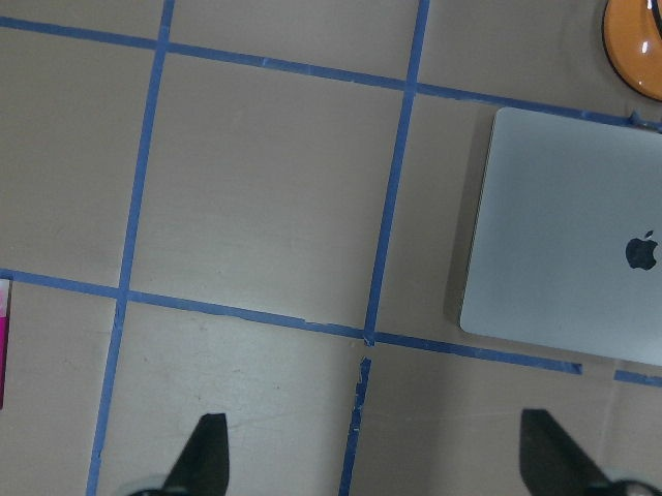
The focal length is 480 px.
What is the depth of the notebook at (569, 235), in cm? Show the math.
Real span: about 21.5 cm
Endpoints: (550, 347), (589, 122)
Span in the image = sqrt((589 - 550)^2 + (347 - 122)^2) = 228 px
Distance = focal length * real span / span in the image = 480 * 21.5 / 228 = 45.3 cm
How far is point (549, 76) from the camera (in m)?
0.458
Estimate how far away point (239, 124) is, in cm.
46.2
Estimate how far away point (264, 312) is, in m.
0.463
